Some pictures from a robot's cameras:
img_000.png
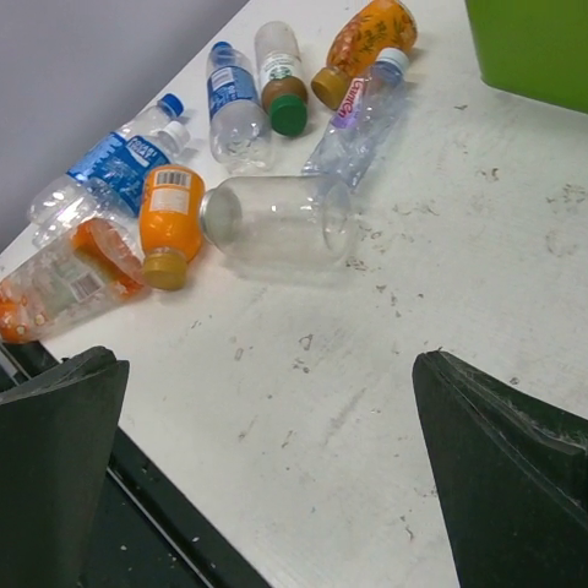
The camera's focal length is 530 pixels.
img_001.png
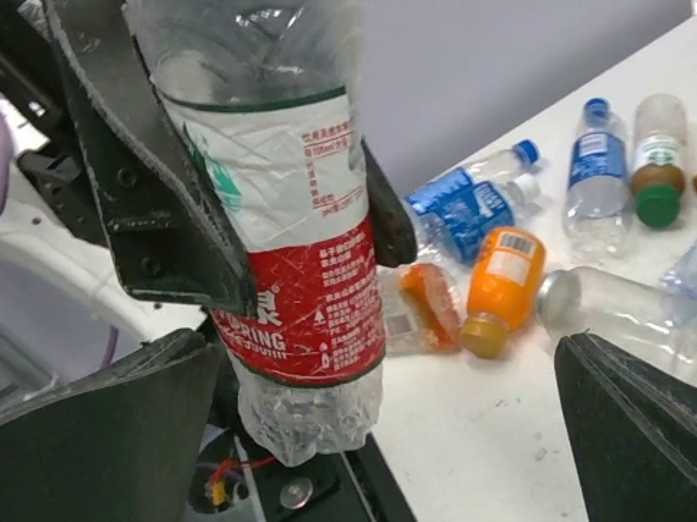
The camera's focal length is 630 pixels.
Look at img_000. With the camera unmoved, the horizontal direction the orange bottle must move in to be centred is right.
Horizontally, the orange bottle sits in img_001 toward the right.
